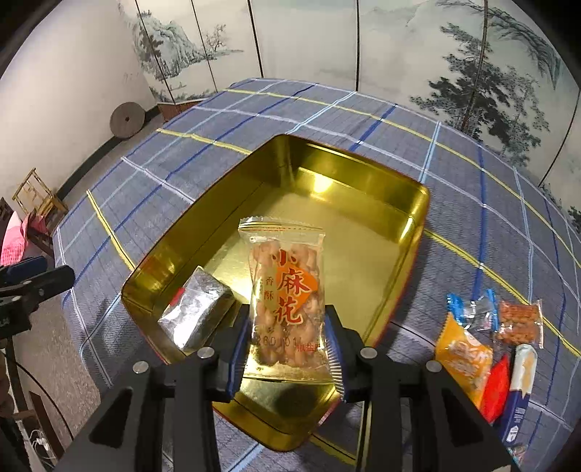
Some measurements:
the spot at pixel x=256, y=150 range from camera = 21.2 cm.
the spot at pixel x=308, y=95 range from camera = 40.3 cm.
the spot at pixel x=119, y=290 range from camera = 20.1 cm.
